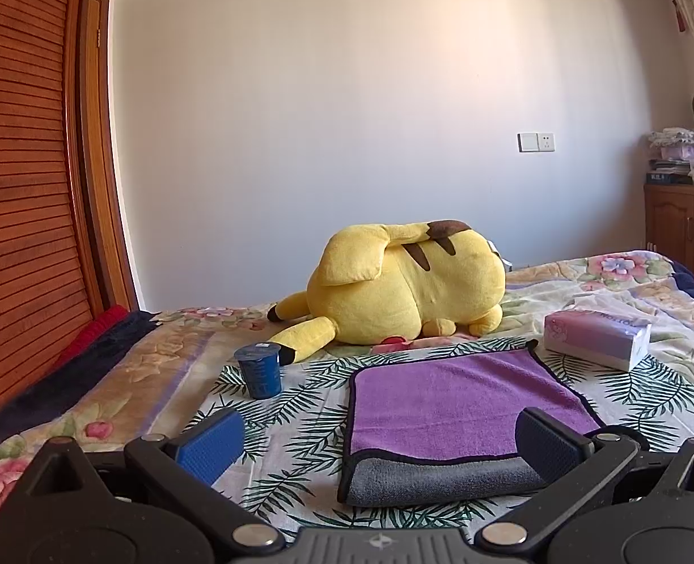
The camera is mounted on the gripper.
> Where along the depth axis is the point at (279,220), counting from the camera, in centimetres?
177 centimetres
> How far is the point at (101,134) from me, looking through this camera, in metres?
1.59 metres
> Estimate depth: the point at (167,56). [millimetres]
1614 millimetres
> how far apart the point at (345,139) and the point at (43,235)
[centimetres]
126 centimetres
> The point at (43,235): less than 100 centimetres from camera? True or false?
true
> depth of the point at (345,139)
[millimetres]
1679 millimetres
